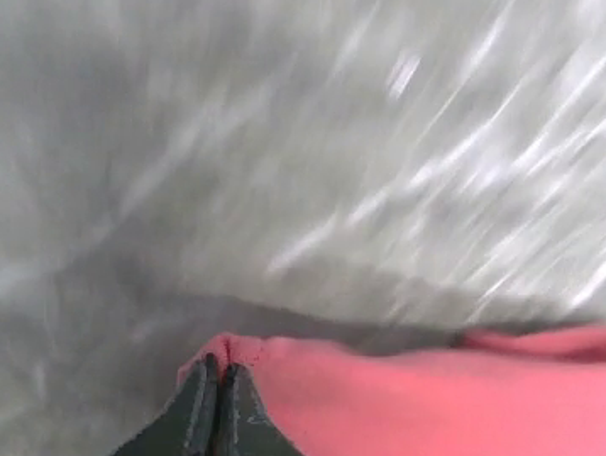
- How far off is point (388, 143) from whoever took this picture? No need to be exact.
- 8 inches.
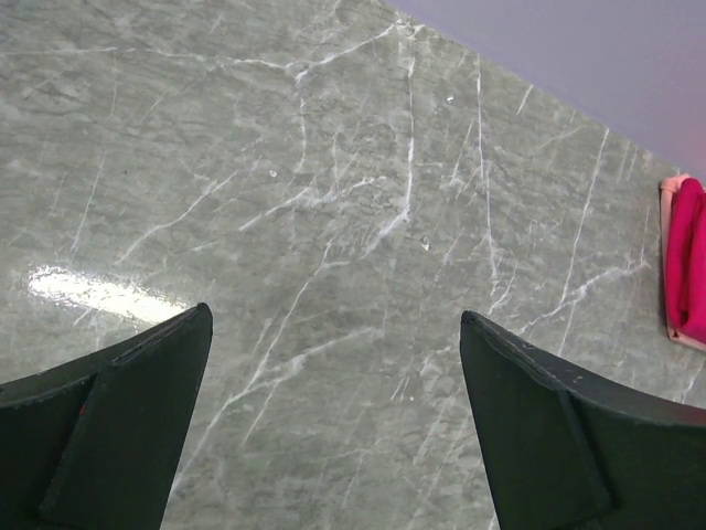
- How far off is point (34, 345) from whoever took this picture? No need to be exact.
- 12 inches.
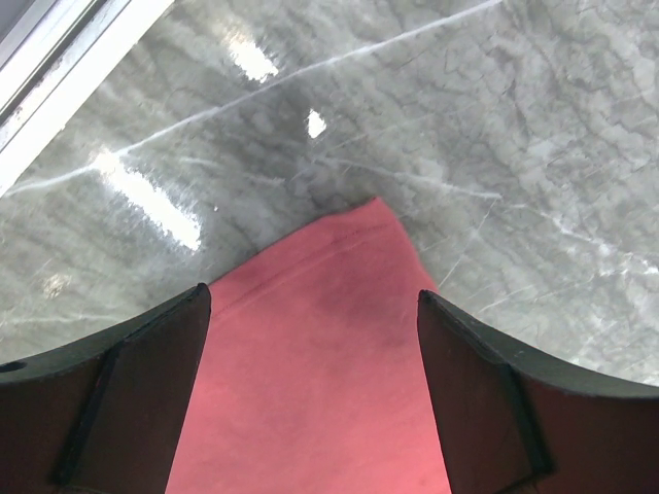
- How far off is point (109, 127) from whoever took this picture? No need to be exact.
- 7 inches.
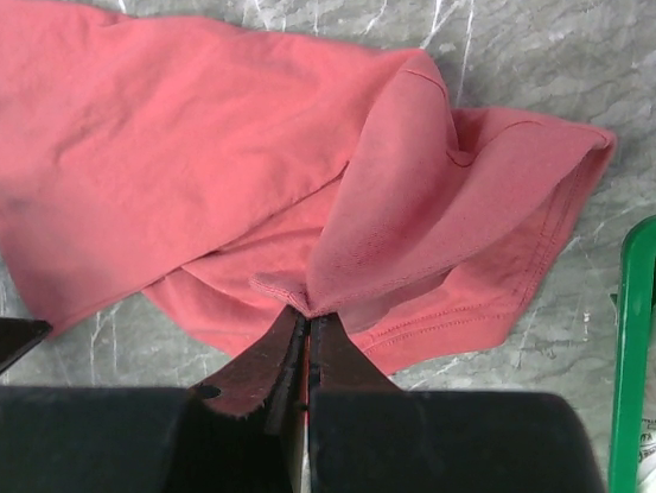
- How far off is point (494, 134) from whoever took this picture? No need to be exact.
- 9 inches.
